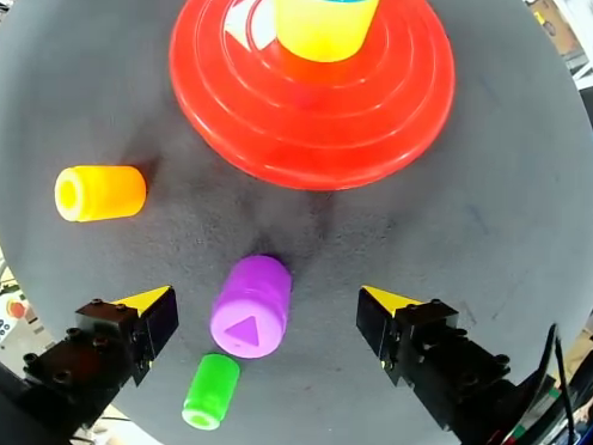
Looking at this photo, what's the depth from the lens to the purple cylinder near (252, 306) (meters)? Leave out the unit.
0.090
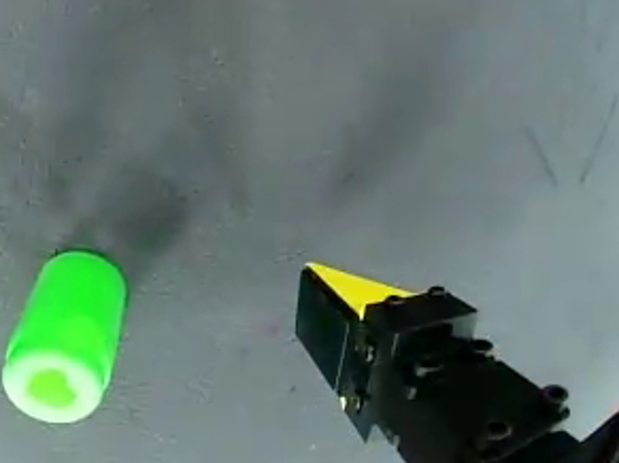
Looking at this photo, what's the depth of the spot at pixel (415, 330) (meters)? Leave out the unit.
0.078
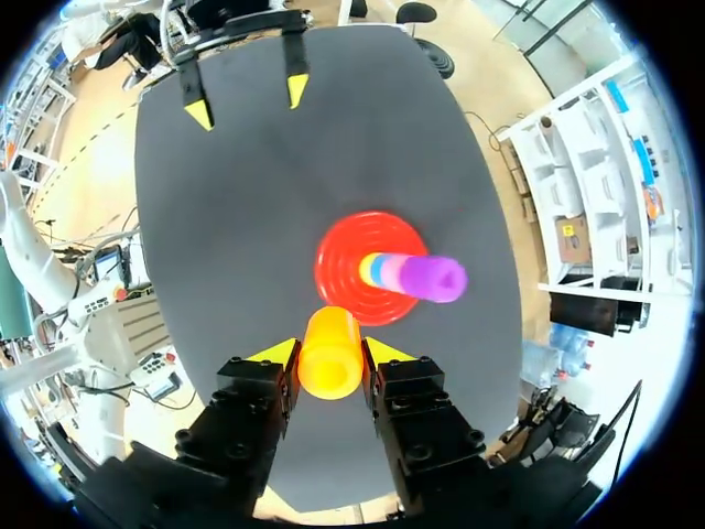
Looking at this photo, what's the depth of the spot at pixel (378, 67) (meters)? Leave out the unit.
0.347
